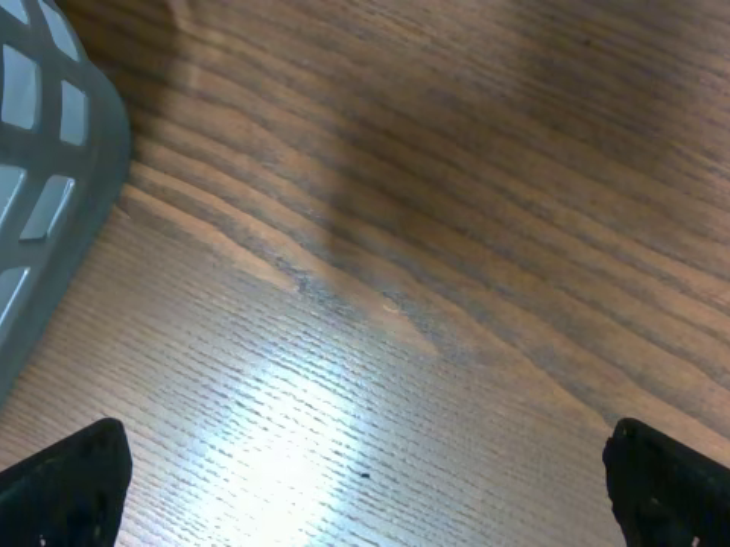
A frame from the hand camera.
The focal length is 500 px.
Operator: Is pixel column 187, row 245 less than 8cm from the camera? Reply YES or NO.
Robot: NO.
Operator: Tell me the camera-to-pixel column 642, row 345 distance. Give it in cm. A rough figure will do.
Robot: 18cm.
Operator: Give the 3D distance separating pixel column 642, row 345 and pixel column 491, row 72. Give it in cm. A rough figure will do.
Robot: 12cm.
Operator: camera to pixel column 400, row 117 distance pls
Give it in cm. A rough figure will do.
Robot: 19cm.
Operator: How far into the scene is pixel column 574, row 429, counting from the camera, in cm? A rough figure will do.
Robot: 19cm.
